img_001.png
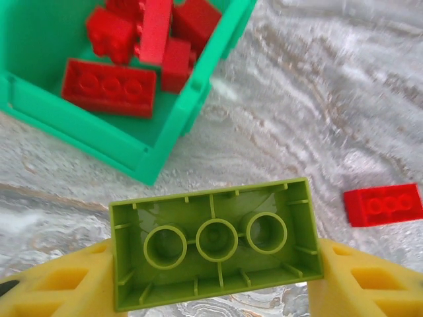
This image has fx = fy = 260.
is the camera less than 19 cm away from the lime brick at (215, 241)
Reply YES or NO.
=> YES
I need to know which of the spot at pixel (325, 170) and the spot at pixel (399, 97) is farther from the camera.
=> the spot at pixel (399, 97)
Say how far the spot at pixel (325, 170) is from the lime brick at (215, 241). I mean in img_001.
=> 18.3 cm
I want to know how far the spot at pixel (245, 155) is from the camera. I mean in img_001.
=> 22.9 cm
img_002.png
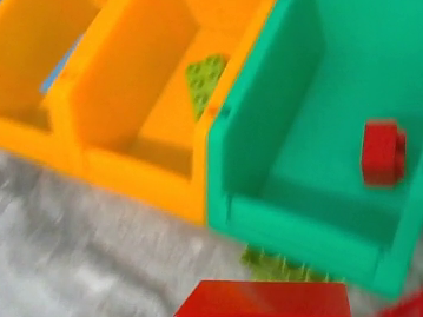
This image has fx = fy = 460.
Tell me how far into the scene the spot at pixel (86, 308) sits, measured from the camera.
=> 33.0 cm
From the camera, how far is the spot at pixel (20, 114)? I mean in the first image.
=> 16.5 cm
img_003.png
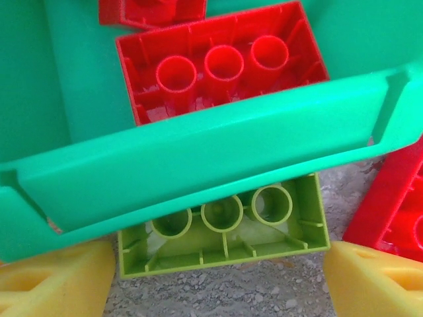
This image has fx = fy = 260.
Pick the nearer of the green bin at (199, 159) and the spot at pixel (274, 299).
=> the green bin at (199, 159)
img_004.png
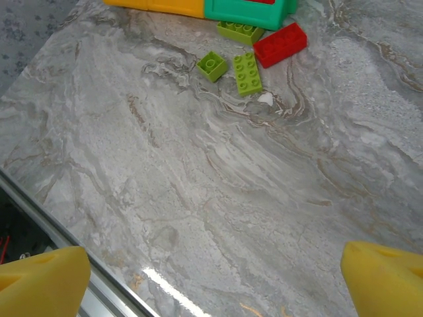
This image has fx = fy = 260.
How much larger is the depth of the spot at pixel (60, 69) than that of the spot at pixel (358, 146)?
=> 22.6 cm
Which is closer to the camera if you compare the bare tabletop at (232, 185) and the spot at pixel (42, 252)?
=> the bare tabletop at (232, 185)
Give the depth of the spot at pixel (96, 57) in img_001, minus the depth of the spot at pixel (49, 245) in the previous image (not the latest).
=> 15.6 cm
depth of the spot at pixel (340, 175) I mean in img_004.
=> 27.9 cm
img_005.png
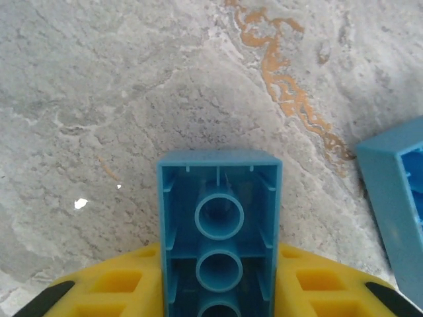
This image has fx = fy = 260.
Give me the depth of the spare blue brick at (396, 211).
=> 8.2 cm
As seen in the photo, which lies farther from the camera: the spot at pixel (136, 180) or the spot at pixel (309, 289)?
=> the spot at pixel (136, 180)
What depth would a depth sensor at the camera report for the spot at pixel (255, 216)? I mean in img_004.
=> 29.1 cm
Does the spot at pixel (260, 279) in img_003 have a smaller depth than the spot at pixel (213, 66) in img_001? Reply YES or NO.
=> YES
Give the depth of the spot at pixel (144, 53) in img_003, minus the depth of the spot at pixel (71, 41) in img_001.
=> -10.4 cm
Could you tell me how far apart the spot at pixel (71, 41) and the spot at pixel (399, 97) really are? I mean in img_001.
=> 33.1 cm
